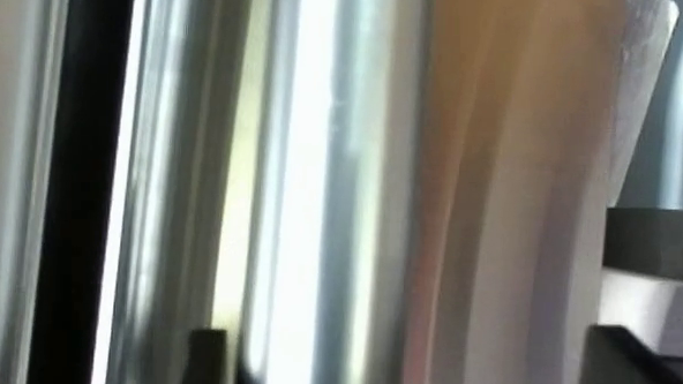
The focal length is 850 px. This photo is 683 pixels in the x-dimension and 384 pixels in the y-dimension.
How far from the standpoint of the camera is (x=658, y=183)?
0.494 metres

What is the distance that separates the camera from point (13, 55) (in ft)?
0.419

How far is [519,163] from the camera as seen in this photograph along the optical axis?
182 millimetres

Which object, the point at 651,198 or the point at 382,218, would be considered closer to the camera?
the point at 382,218

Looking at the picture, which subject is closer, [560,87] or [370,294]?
[370,294]

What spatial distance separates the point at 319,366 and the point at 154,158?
0.164 ft

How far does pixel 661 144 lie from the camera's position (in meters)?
0.495

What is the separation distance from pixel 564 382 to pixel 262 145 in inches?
3.55

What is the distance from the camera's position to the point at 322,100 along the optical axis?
133 millimetres

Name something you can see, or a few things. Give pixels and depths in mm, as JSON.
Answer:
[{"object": "shiny bar", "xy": [319, 137], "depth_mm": 132}]

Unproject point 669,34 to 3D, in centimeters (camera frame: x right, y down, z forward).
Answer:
(16.5, -7.9, 46.4)

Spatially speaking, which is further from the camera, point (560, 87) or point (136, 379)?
point (560, 87)

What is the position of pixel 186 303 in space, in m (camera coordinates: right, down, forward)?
(-0.027, 0.020, 0.146)

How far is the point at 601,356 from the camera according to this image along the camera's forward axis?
0.516 ft

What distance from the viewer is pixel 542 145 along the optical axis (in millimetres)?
186

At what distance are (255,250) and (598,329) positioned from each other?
0.069 meters

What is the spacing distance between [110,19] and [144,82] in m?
0.016

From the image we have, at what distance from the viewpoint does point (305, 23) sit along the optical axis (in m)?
0.136
